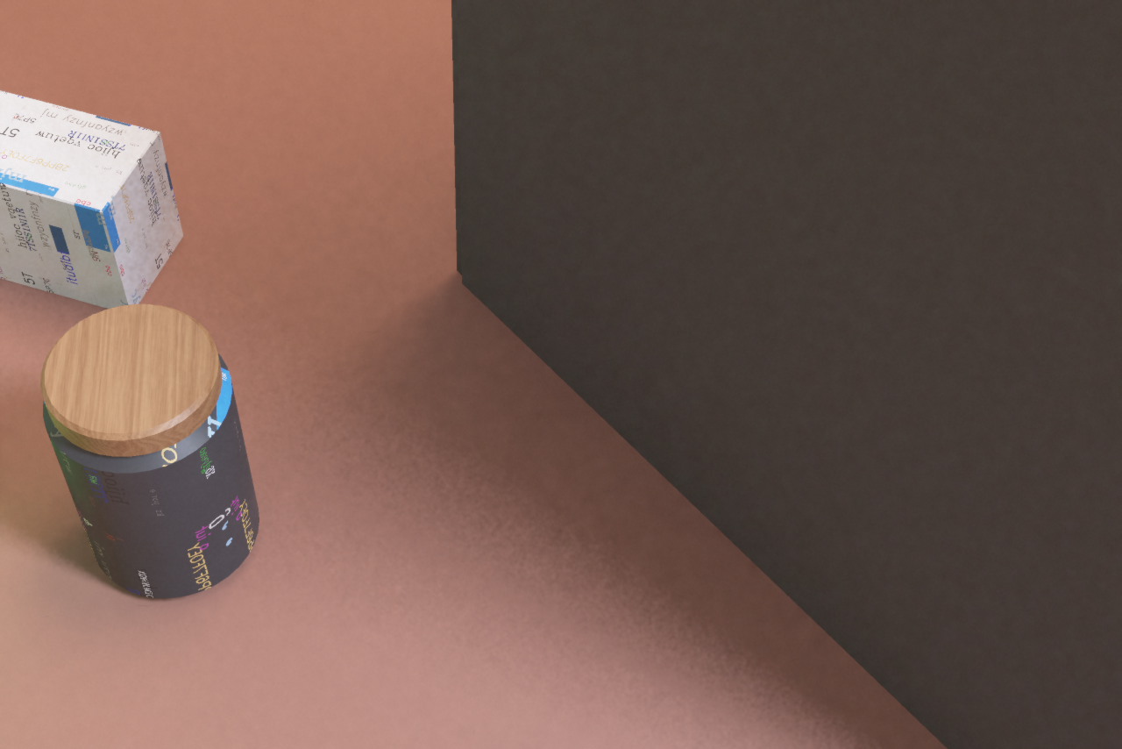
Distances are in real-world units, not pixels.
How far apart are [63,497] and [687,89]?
0.364 metres

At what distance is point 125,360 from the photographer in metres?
0.622

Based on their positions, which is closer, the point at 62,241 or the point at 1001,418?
the point at 1001,418

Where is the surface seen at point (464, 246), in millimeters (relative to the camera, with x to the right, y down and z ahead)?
(-51, -67, 797)

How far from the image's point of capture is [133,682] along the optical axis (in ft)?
2.198

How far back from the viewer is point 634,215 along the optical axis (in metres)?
0.648

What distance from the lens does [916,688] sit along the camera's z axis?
0.661 metres

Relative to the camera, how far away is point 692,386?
0.682 m

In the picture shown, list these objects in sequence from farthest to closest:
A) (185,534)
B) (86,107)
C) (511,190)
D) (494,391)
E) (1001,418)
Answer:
1. (86,107)
2. (494,391)
3. (511,190)
4. (185,534)
5. (1001,418)

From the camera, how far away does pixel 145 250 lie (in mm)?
794

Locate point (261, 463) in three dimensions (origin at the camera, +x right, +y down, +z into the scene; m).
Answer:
(-0.146, 0.043, 0.745)

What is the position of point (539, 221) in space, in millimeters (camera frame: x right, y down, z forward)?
(-10, -72, 718)

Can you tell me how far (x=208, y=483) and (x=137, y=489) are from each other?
0.103 ft

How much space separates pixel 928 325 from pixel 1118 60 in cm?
13.9

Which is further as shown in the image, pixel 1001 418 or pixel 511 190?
pixel 511 190

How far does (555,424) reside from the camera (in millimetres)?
766

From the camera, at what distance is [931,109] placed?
1.566 ft

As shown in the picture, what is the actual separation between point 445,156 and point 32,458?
0.290 meters

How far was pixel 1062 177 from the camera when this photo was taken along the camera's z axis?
1.473ft

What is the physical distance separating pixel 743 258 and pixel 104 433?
0.261 metres

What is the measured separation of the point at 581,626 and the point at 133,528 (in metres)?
0.203

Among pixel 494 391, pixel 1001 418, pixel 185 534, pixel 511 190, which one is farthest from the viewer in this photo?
pixel 494 391
